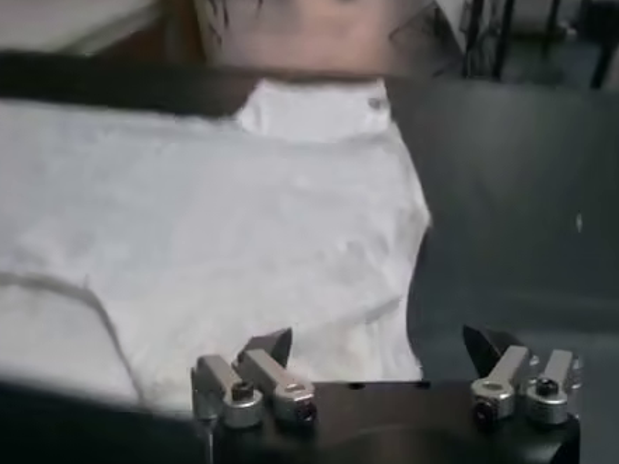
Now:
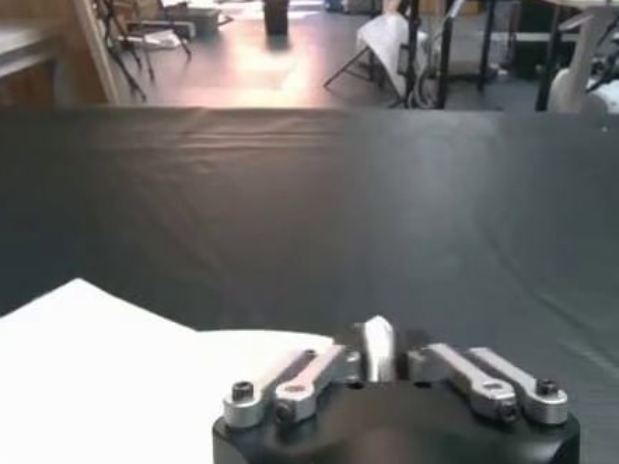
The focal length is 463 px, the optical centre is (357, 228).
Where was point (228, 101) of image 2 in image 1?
[297, 49]
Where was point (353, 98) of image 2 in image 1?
[417, 52]
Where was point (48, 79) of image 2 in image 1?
[162, 34]
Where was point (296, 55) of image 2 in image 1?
[364, 2]
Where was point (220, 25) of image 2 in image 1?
out of view
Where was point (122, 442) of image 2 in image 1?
[272, 247]
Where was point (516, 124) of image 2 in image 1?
[522, 98]
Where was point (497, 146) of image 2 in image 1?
[502, 114]
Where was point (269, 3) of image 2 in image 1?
out of view
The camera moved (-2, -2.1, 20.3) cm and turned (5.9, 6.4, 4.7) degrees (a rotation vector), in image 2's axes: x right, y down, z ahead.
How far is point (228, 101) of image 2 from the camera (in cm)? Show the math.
In image 1: (297, 49)
Lens distortion: small
With the camera's turn undone = (297, 49) rotated by (-5.9, -6.4, -4.7) degrees = (234, 106)
Parallax in x = 234 − 228 = 6 px, too small to triangulate
Estimated depth ≈ 307.1 cm
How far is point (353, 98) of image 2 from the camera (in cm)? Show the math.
In image 1: (417, 52)
Lens distortion: small
With the camera's turn undone = (417, 52) rotated by (-5.9, -6.4, -4.7) degrees = (352, 104)
Parallax in y = 104 − 98 = 6 px, too small to triangulate
Estimated depth ≈ 307.7 cm
